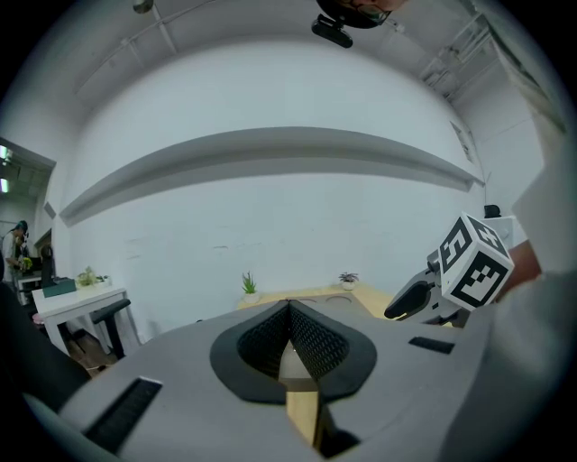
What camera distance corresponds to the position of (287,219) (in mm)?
671

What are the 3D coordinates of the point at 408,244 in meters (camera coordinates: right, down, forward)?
(0.803, 0.088, 0.728)

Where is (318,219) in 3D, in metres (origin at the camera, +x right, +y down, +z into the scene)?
(0.157, -0.061, 0.683)

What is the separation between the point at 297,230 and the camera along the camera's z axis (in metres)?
0.672

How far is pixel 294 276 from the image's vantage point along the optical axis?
0.658m

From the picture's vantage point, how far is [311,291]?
2.006ft

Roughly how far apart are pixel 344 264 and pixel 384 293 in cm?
24.4

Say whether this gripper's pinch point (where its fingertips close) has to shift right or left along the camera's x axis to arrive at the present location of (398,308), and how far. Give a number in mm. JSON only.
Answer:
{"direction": "right", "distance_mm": 179}

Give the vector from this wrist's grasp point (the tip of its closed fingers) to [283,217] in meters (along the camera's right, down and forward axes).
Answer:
(-0.030, -0.126, 0.560)

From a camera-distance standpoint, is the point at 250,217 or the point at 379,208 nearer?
the point at 250,217

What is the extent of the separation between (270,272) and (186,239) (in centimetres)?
47.9

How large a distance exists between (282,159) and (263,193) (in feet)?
0.730

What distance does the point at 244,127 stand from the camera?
513 millimetres

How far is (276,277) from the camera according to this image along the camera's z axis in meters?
0.652

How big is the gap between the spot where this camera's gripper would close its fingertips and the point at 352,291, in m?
0.581

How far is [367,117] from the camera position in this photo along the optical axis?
1.886ft

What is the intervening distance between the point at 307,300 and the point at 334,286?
27.7cm

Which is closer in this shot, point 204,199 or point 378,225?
point 204,199

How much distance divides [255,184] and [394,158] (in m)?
0.977

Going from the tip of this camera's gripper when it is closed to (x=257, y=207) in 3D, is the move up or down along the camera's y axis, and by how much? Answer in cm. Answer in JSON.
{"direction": "up", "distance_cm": 17.2}

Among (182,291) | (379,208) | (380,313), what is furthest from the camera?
(379,208)

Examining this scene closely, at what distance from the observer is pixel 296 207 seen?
0.678 m

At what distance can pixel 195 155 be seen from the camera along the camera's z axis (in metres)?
0.614

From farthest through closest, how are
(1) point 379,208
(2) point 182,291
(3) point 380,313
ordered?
(1) point 379,208 > (2) point 182,291 > (3) point 380,313

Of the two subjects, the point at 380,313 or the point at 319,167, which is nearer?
the point at 380,313

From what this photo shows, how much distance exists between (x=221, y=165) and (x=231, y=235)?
394mm

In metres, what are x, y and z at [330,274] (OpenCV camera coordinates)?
(0.221, 0.224, 0.673)
